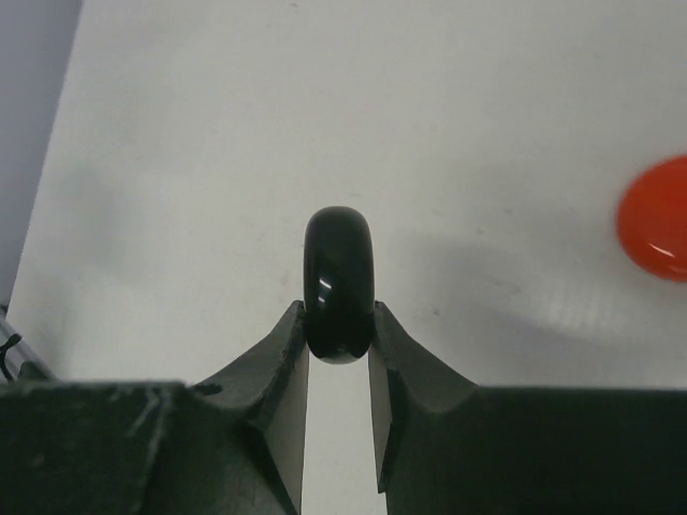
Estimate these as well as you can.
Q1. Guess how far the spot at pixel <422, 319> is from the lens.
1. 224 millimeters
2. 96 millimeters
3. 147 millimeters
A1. 1. 224 millimeters

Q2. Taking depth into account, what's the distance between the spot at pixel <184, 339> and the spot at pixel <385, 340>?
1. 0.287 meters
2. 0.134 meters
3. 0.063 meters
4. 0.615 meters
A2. 1. 0.287 meters

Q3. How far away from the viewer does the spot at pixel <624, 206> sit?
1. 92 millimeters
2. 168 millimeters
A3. 2. 168 millimeters

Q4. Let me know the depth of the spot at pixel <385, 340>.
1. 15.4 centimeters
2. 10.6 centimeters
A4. 2. 10.6 centimeters

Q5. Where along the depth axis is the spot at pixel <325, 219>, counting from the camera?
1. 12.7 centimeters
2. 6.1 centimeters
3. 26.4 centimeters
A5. 1. 12.7 centimeters

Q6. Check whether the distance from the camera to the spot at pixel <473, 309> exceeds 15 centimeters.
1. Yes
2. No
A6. 1. Yes

